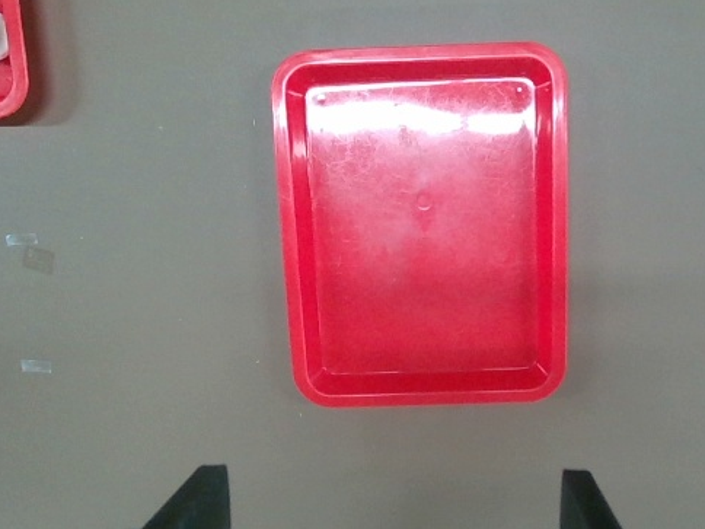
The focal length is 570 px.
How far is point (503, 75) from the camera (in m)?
0.519
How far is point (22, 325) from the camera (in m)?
0.572
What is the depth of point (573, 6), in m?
0.516
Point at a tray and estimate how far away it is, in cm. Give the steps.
Position in the image: (423, 156)
Endpoints: (418, 47), (429, 402)
Apparent size = √((429 − 418)² + (402 − 47)²) = 355 px
Actual size ≈ 32.9 cm
Depth = focal length × actual size ÷ apparent size = 570 × 32.9 ÷ 355 = 52.8 cm
